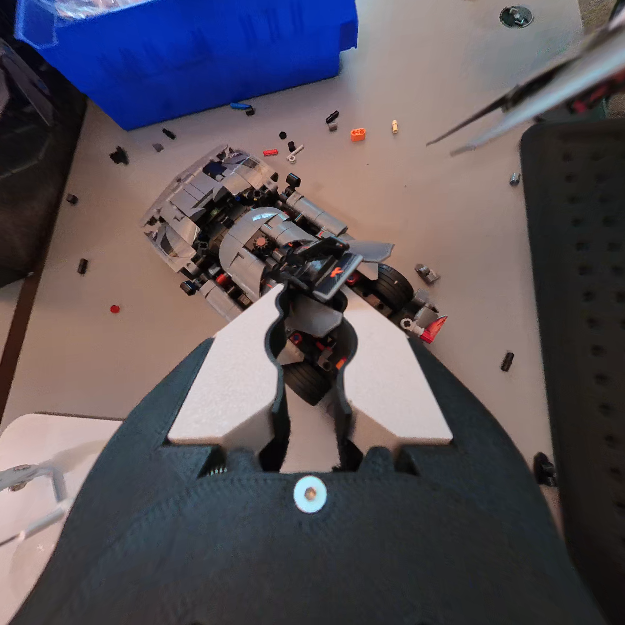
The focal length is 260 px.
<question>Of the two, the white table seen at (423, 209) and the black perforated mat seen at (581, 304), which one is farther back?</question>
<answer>the white table</answer>
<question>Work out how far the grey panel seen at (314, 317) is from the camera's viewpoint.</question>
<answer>13.1 centimetres</answer>
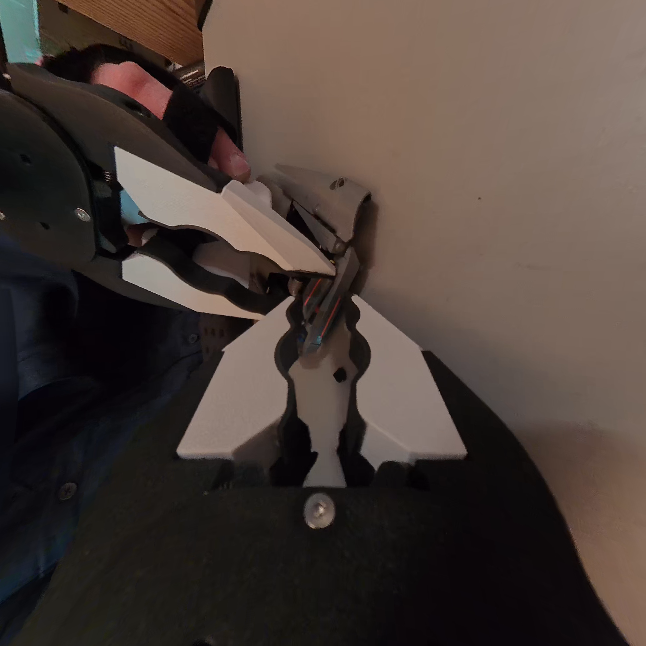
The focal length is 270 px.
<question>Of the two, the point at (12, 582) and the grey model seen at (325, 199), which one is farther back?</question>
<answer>the point at (12, 582)</answer>
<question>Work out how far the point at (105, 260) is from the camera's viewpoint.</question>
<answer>14.1 centimetres</answer>
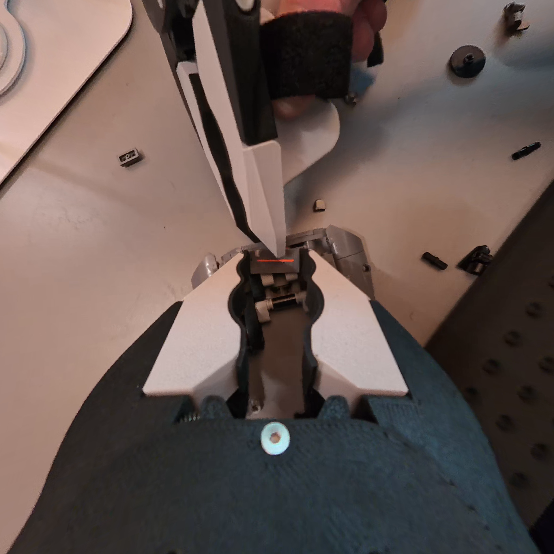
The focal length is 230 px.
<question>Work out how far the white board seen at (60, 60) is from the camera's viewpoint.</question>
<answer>18.4 centimetres</answer>
